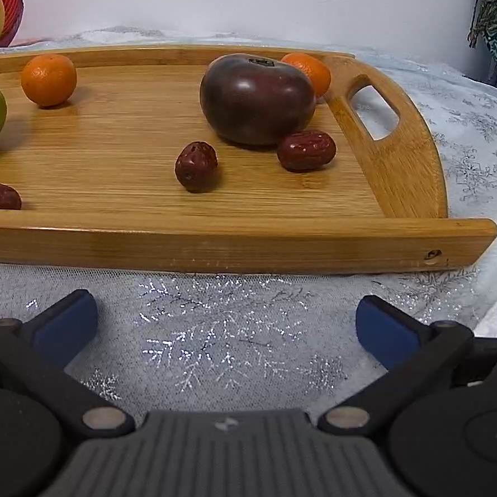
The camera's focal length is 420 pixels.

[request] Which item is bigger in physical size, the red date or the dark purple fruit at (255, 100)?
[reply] the dark purple fruit
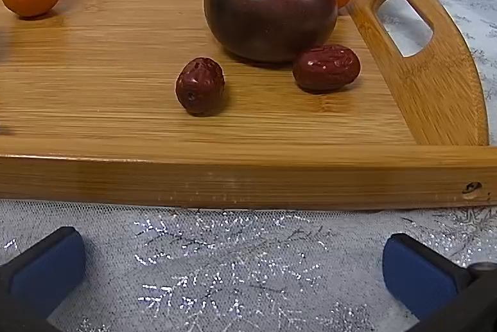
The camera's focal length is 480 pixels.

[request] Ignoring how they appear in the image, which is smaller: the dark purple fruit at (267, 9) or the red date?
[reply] the red date
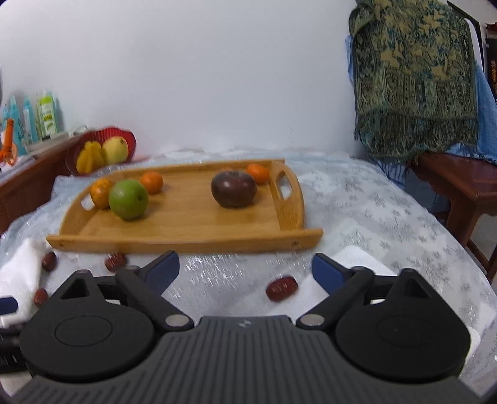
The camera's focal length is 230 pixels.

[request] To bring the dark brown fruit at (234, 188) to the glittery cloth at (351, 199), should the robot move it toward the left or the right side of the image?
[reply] right
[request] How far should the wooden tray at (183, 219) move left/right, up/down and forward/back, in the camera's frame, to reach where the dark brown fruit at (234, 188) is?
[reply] right: 2.8 inches, up: 1.7 inches and back: 0.1 inches
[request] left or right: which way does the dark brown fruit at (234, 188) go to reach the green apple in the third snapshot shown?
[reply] left
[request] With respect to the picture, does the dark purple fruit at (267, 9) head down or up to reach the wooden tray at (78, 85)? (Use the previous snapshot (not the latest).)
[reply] down
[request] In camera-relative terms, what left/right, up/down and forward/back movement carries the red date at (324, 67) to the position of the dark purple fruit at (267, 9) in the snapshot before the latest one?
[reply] left: 1.0 inches, up: 1.0 inches and forward: 0.1 inches
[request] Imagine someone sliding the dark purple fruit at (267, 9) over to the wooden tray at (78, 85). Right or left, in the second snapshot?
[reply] left
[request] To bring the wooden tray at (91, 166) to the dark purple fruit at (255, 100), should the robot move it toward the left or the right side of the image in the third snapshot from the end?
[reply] right
